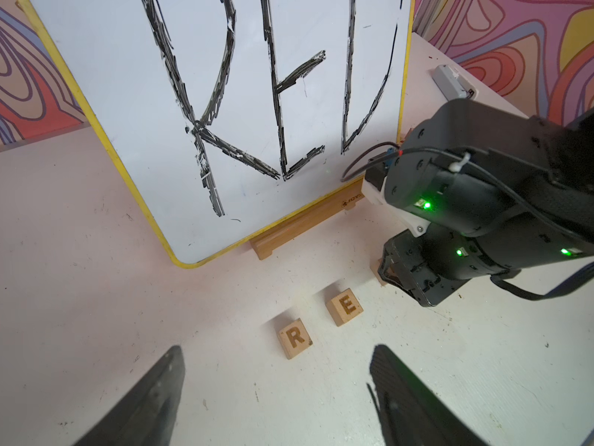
Q1. Horizontal alignment with the block located at (344,307) requires moving which way, left or right? Use a full sentence.
A1. For alignment with the block located at (344,307), the direction of travel is right.

Q2. The wooden stand located at (344,199), relative to the gripper: left side or right side? Use a full sentence.
A2. To reach the wooden stand located at (344,199), the hand has to go right.

Q3. How far is the wooden stand located at (344,199) in front of your fingers, counting only the direction they point? (Unit: inches) Use a full sentence.
A3. The forward offset of the wooden stand located at (344,199) from the gripper's fingertips along the approach axis is 10.3 inches.

Q4. distance from camera to the block located at (344,307)? (Unit: inches) Use a full sentence.
A4. Along the camera's viewing axis, the block located at (344,307) is 12.3 inches out.

